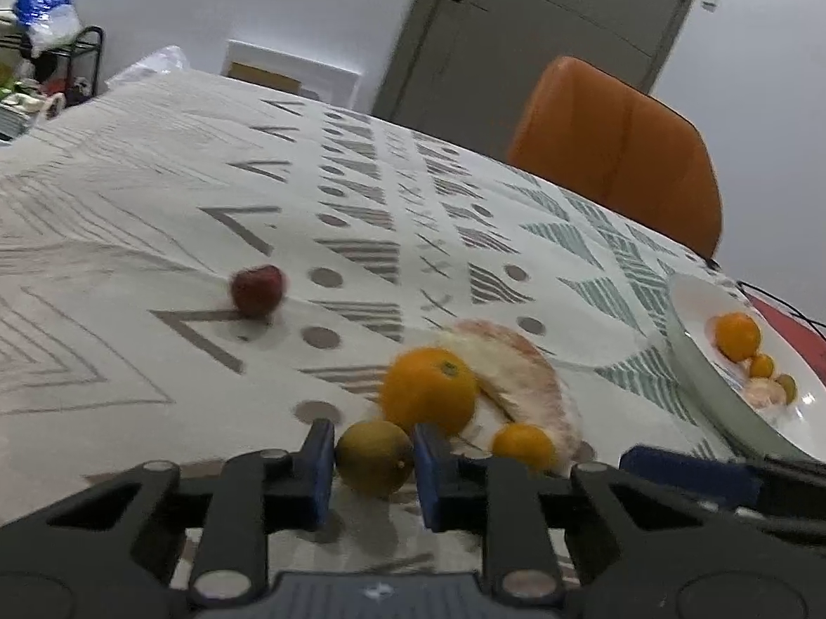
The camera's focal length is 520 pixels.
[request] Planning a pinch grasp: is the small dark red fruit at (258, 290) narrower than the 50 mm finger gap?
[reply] Yes
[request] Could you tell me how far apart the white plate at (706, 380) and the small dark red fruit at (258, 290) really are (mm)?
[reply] The estimated distance from the small dark red fruit at (258, 290) to the white plate at (706, 380) is 267 mm.
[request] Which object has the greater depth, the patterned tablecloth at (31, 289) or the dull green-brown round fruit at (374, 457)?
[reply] Of the two, the patterned tablecloth at (31, 289) and the dull green-brown round fruit at (374, 457), the farther is the patterned tablecloth.
